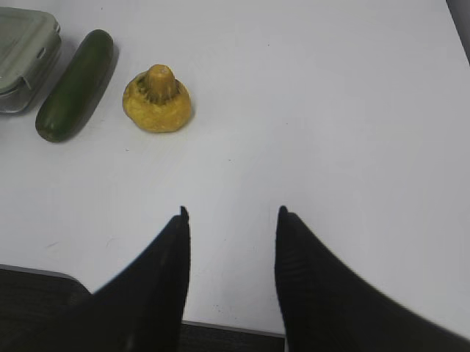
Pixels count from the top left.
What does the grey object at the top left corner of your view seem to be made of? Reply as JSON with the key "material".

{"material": "plastic"}

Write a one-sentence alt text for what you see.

A long dark green vegetable and a rounded yellow item lie on a white surface near a grey object, with a black gripper reaching in from below.

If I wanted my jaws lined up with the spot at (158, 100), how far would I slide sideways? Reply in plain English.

0.073 meters left to line up with the spot at (158, 100).

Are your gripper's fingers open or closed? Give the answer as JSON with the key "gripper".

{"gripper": "open"}

